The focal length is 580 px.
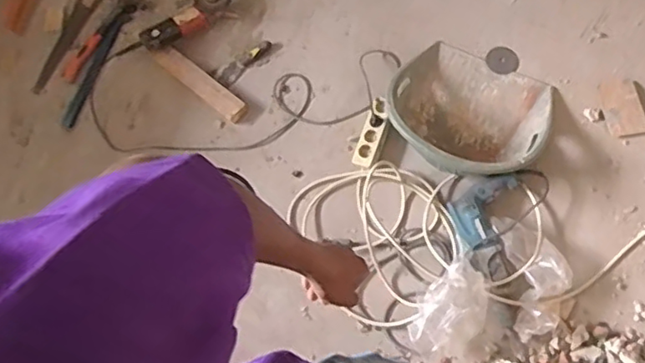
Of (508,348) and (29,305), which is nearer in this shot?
(29,305)

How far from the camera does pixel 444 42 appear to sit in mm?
1633

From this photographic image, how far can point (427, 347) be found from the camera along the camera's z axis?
53.14 inches

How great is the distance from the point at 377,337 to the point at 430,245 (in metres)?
0.260

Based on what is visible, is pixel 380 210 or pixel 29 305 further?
pixel 380 210

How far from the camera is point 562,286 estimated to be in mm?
1351

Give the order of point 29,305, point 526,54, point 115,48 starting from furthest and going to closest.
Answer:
point 115,48, point 526,54, point 29,305

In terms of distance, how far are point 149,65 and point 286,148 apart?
46.2 cm

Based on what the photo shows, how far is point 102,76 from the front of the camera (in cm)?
180.7

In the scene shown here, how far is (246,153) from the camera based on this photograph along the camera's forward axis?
1669mm

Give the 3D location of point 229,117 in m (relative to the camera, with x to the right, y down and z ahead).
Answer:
(-0.246, -0.182, 1.692)

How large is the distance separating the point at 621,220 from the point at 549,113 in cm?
34.3

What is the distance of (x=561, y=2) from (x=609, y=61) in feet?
0.751

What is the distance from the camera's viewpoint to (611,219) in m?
1.410

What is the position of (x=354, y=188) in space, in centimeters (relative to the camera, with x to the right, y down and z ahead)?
(9.3, 1.6, 158.3)

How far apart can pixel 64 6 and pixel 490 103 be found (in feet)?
4.203

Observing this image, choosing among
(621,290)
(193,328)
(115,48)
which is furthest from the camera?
(115,48)

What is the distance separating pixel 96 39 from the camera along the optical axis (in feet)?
6.115

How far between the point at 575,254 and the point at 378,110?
2.106 feet

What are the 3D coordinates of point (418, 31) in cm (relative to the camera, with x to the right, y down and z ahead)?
(28.2, -44.0, 165.4)

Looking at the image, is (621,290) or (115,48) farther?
(115,48)

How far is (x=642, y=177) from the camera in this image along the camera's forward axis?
1.421 metres

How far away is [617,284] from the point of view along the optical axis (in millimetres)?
1368
